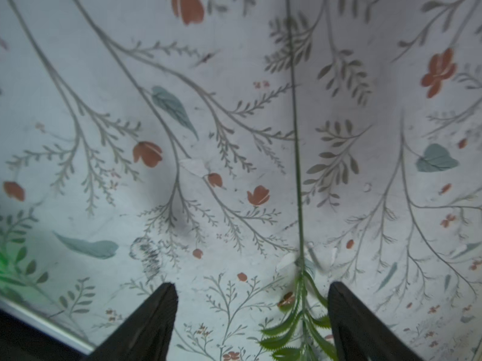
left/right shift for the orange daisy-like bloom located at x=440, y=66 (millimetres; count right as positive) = 90
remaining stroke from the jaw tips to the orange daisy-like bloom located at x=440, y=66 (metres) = 0.05
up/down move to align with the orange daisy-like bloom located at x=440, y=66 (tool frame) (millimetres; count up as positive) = 89
